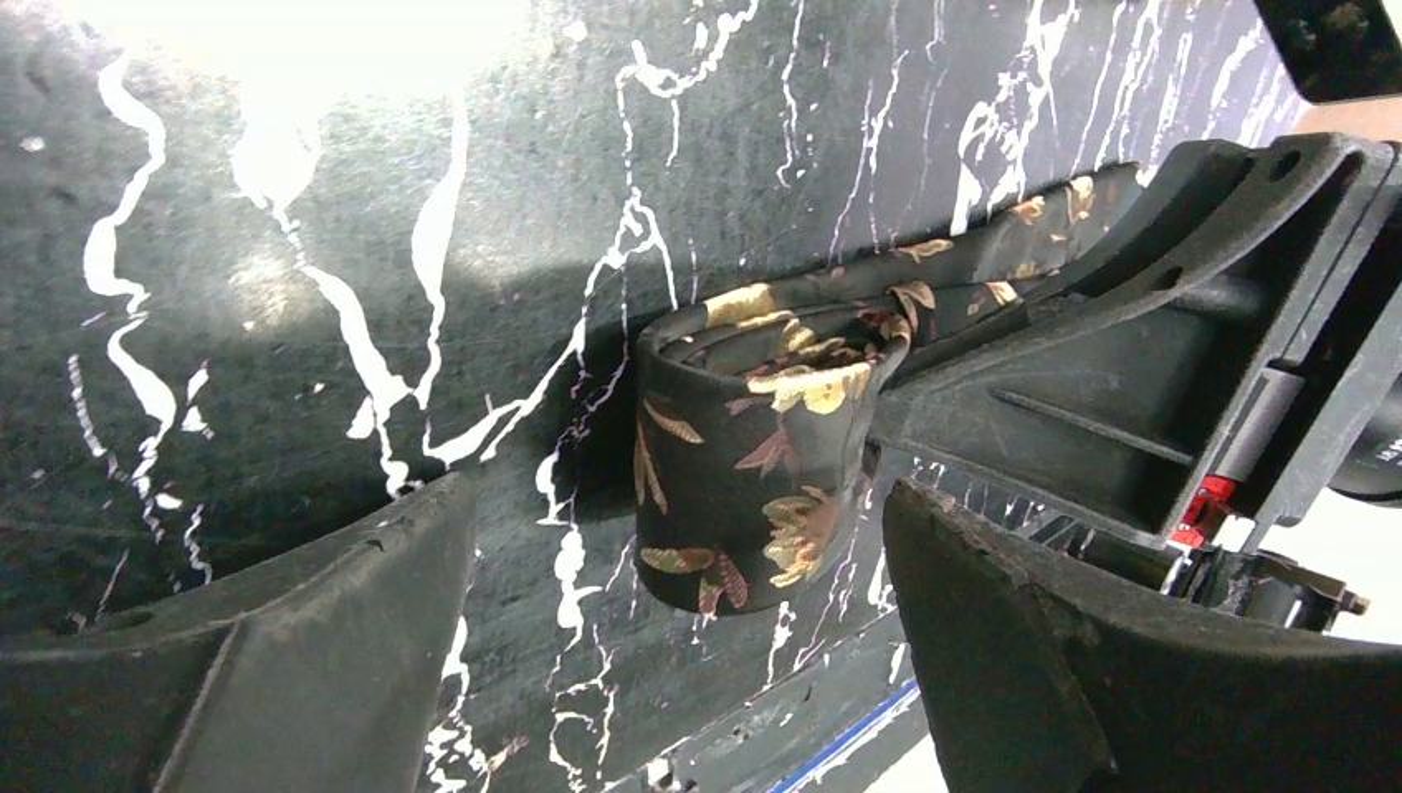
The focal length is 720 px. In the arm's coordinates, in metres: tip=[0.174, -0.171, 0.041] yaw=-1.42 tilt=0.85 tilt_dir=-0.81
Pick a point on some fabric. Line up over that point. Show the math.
Fabric: pixel (761, 488)
Spot straight below the gripper: (676, 488)
Gap right in the image ≈ 0.009 m
Gap up in the image ≈ 0.004 m
Image right, in the arm's axes = (cos(yaw), sin(yaw)) = (cos(-1.42), sin(-1.42)) = (0.150, -0.989)
Image up, in the arm's axes = (-sin(yaw), cos(yaw)) = (0.989, 0.150)
Move = gap right · image right + gap up · image up = 0.009 · (0.150, -0.989) + 0.004 · (0.989, 0.150) = (0.005, -0.008) m
Goal = tip + move = (0.174, -0.171) + (0.005, -0.008) = (0.179, -0.179) m
Length of the move = √(0.005² + (-0.008)²) = 0.009 m
Lined up before moving (within 0.02 m)? 0.009 < 0.02, so yes
